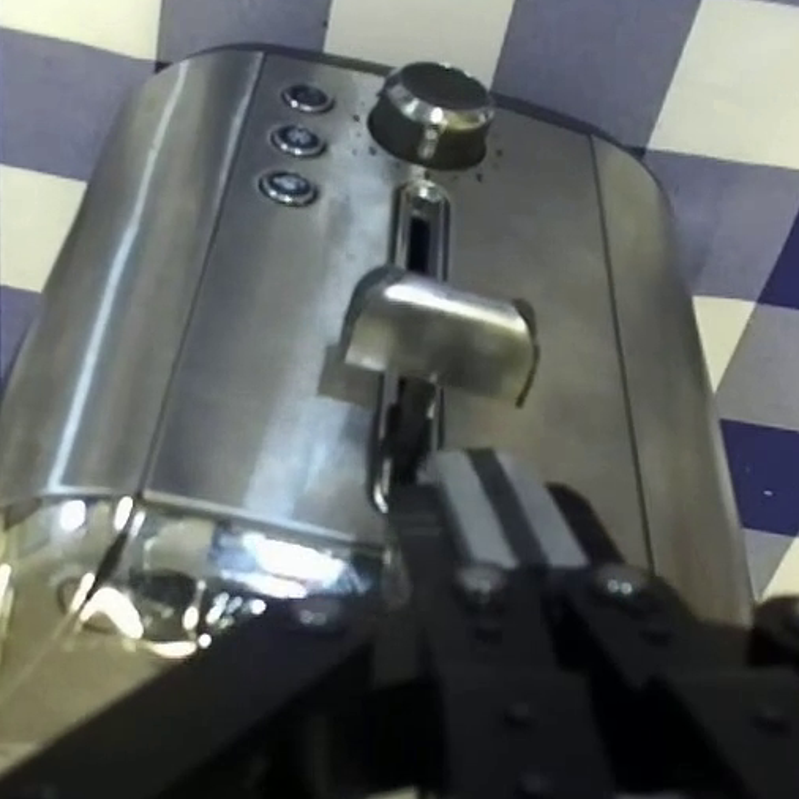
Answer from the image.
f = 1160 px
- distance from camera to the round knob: 24.3 cm
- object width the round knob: 2.5 cm
